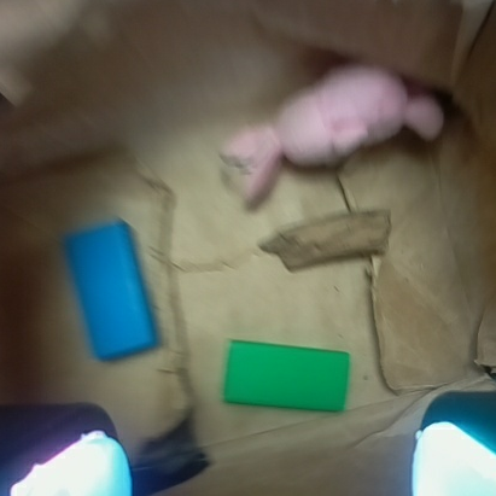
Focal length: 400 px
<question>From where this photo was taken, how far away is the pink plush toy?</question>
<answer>about 17.8 cm</answer>
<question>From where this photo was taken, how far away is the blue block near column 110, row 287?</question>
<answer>about 18.6 cm</answer>
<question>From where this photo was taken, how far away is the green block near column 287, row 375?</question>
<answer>about 19.5 cm</answer>
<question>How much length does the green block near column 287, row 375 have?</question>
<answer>about 6.2 cm</answer>
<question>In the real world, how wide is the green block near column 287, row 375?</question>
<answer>about 3.1 cm</answer>
